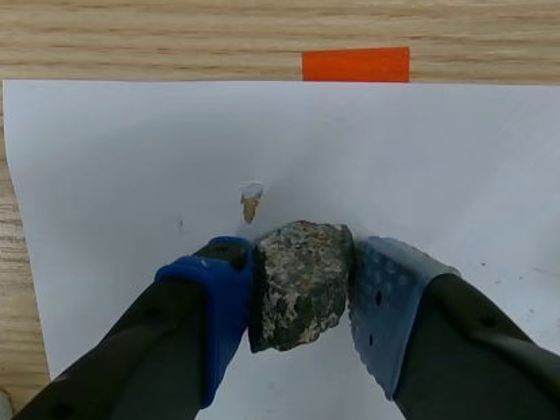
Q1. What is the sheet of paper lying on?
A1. A light wood-grain surface

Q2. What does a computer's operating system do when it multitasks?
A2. It shares the processor's time among several programs so they all seem to run at once.

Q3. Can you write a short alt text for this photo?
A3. A gripper with two blue-covered fingers holds a rough grey rock above a work surface.

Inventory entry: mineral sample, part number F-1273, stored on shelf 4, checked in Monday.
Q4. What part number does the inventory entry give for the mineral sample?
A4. The part number given is F-1273.

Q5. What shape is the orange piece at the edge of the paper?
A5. It looks like a rectangle.

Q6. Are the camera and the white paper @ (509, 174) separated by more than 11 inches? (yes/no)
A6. no

